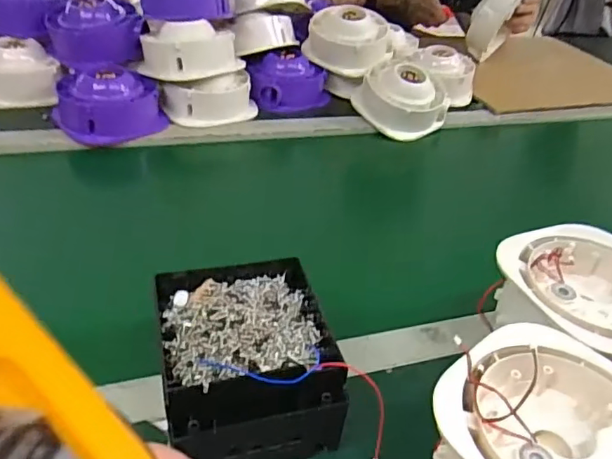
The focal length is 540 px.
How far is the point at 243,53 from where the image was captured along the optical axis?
2.855ft

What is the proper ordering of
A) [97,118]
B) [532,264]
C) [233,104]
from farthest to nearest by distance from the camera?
[233,104]
[97,118]
[532,264]

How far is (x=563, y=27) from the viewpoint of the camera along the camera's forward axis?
197.5 centimetres

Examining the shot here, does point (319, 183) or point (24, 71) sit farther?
point (319, 183)

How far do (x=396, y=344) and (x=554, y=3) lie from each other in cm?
188.8

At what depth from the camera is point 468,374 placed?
0.343 m

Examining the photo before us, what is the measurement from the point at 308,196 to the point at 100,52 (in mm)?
519

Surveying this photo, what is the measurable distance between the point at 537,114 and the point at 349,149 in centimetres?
38.8

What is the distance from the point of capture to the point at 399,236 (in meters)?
1.330

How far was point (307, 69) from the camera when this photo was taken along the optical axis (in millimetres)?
907

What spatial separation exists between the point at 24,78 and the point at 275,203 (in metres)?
0.521

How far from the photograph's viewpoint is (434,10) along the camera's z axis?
124.4cm

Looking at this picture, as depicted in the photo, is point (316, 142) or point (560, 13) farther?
point (560, 13)

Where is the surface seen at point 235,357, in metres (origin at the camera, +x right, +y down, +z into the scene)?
(-0.048, 0.088, 0.375)

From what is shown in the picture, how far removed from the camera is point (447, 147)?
4.282 feet

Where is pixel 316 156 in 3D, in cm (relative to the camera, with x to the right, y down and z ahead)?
(2.4, -15.4, 115.1)

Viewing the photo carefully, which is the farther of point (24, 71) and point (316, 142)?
point (316, 142)

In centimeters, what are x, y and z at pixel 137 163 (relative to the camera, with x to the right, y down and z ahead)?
(-24.6, -9.7, 80.4)

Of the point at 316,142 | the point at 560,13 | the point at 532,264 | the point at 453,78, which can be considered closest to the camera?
the point at 532,264

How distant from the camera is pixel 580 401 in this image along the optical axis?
354mm

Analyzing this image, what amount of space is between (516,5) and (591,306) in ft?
2.938

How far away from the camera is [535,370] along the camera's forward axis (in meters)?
0.348

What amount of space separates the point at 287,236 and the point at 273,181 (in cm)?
13.9
